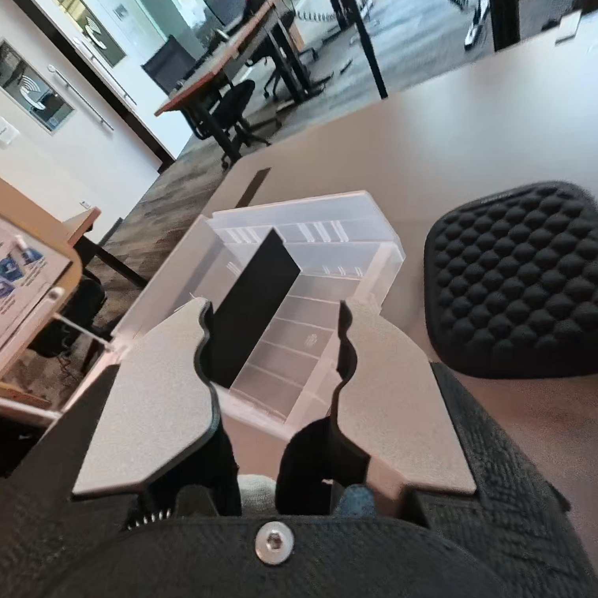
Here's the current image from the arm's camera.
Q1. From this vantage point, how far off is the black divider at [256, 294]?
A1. 15.0 in

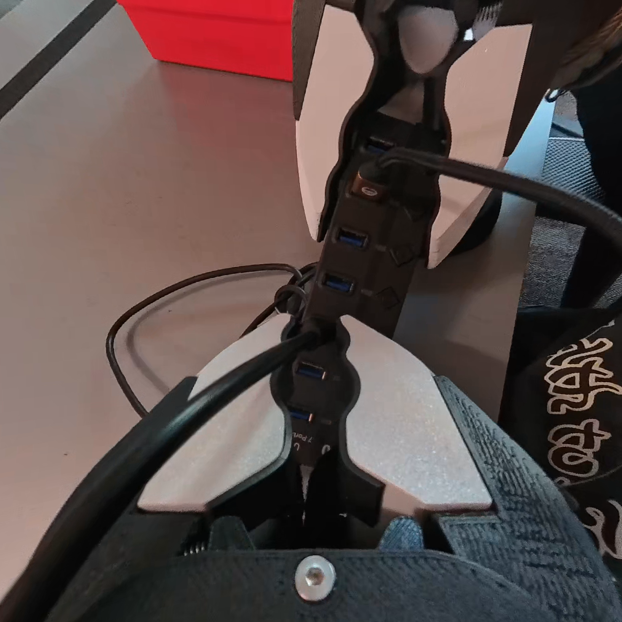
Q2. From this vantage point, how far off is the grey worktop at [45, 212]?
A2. 12.9 in

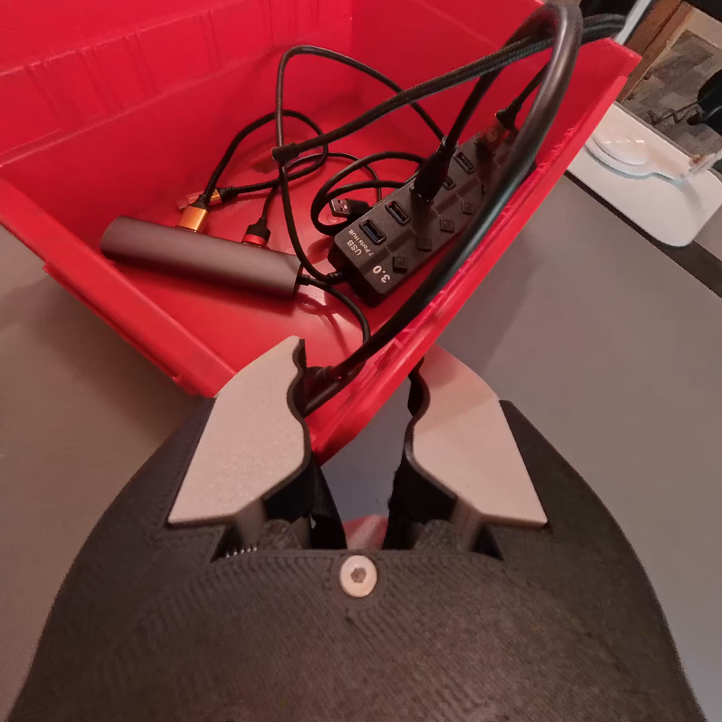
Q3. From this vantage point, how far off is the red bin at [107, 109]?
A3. 6.3 in

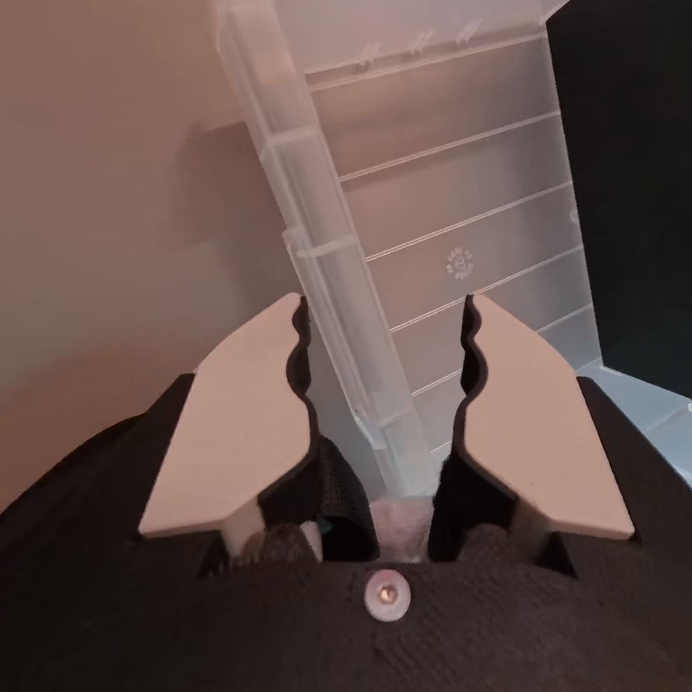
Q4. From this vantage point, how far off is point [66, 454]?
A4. 6.3 in

